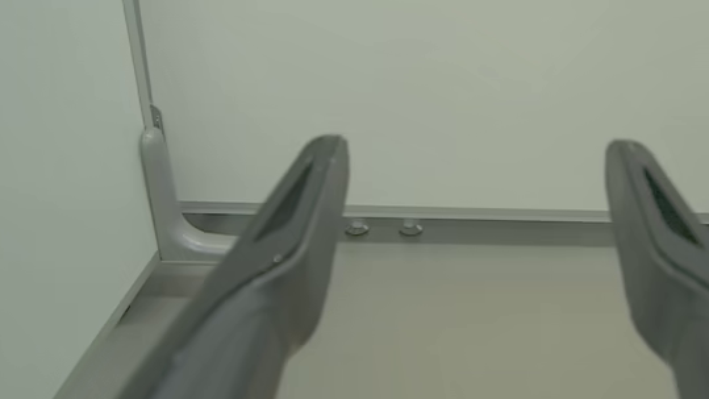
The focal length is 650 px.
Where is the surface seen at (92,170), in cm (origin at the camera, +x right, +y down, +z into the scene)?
(-28.2, -3.4, 75.6)

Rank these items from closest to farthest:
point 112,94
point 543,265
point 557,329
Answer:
point 112,94 < point 557,329 < point 543,265

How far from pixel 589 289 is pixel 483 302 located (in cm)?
16.5

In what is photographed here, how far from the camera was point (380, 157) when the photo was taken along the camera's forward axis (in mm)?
977

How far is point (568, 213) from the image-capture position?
0.986 metres

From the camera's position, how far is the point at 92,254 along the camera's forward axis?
2.543 feet

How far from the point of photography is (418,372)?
32.89 inches

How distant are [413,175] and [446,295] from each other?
0.605ft

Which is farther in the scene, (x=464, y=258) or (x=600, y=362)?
(x=464, y=258)

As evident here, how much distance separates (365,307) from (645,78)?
520 mm

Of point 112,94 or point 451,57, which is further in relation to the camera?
point 451,57

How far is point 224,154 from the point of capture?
1002 mm

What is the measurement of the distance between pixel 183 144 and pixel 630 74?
2.176 ft

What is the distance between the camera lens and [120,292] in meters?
0.844

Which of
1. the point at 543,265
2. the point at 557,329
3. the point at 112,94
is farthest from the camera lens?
the point at 543,265

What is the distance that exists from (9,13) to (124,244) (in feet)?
1.094

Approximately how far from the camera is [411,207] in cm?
101.6

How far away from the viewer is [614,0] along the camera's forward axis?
0.817 meters

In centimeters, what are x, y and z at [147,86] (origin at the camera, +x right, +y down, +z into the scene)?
(-27.7, -15.7, 92.1)

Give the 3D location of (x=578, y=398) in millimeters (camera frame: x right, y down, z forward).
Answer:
(271, 240, 775)

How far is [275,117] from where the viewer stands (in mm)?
964

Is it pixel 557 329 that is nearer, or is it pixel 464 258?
pixel 557 329

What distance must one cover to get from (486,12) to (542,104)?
0.162 meters
